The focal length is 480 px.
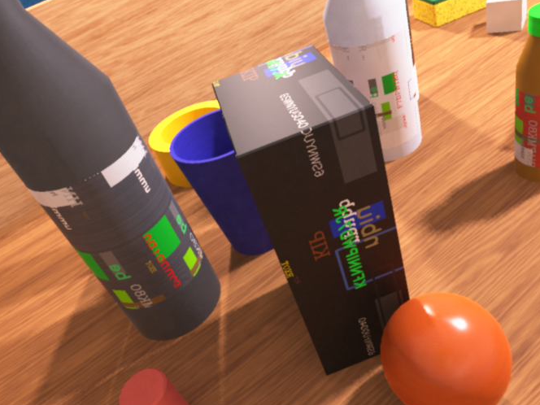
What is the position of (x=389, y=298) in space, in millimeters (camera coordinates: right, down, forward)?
(69, 56, 274)

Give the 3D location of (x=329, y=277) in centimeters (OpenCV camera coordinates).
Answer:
(3.2, 4.0, 25.4)

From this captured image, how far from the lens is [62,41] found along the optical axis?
27.1cm

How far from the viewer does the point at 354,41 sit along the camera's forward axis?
38.8 cm

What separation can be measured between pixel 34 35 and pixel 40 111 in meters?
0.04

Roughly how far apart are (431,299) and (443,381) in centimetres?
4.2

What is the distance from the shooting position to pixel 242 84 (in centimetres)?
25.8

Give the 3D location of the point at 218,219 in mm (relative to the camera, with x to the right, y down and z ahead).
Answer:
(-42, 14, 391)

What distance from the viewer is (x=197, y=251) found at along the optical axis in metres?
0.36

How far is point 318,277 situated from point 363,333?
62mm

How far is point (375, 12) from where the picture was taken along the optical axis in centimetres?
37.3

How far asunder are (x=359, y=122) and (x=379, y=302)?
0.387 feet

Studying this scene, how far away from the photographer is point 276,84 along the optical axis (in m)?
0.25

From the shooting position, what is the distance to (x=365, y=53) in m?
0.39

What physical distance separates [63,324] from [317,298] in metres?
0.26

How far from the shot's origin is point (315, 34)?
0.91m

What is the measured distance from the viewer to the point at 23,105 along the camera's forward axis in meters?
0.25

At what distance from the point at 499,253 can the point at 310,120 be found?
0.21 m
